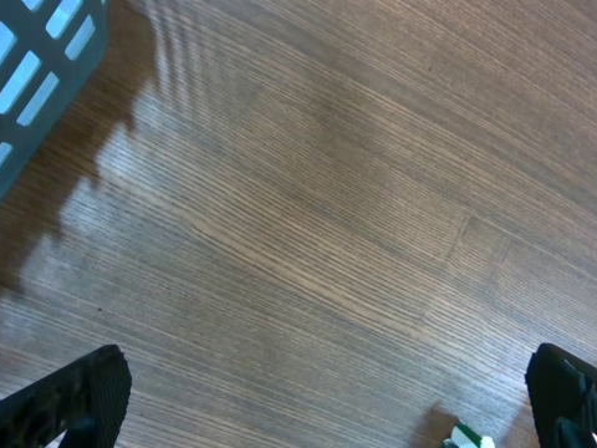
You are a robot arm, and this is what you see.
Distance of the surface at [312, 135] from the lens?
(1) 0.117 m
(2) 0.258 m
2
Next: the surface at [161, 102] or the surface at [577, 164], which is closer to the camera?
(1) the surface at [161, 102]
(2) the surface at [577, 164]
1
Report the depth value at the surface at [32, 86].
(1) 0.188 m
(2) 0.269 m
1
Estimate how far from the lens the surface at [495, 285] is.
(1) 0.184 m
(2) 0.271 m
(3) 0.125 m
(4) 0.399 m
2
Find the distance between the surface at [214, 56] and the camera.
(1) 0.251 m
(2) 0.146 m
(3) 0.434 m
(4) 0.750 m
1
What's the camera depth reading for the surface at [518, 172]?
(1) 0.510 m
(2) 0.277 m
2
